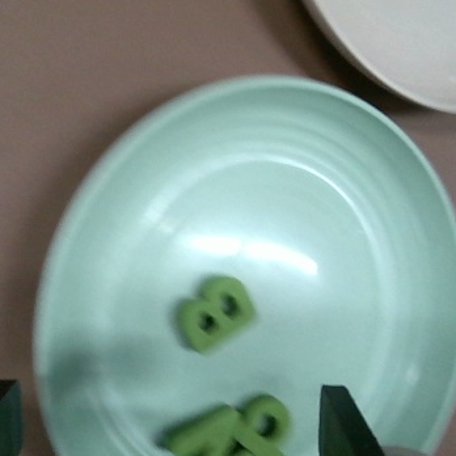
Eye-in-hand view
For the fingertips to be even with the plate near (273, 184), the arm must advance 67 mm.
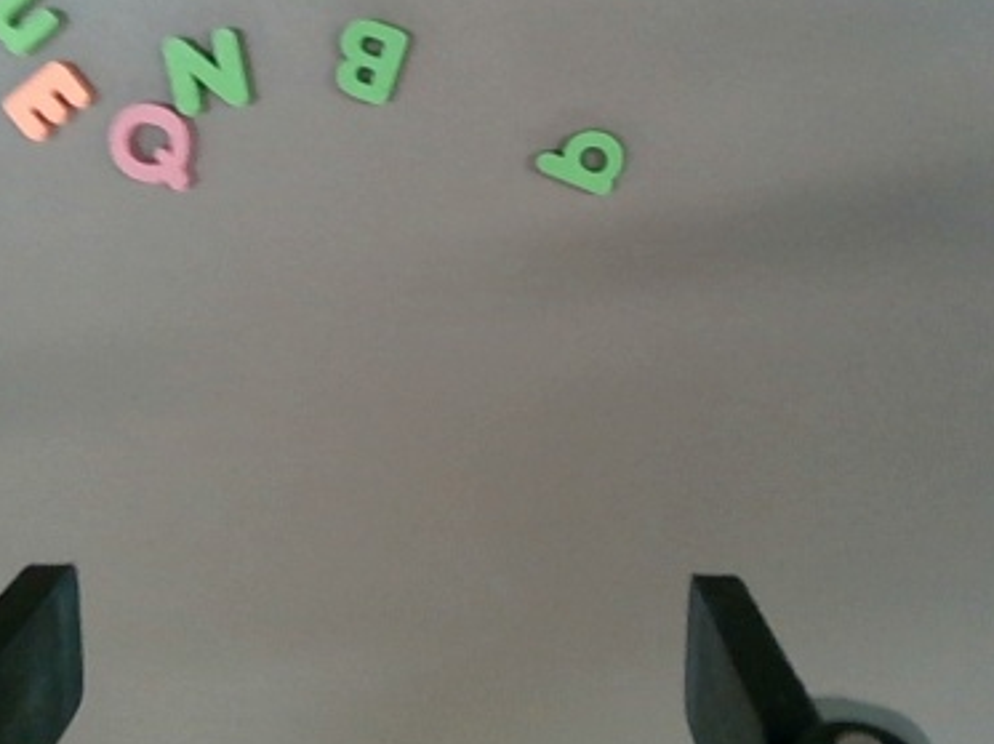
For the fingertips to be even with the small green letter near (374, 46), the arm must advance 267 mm.
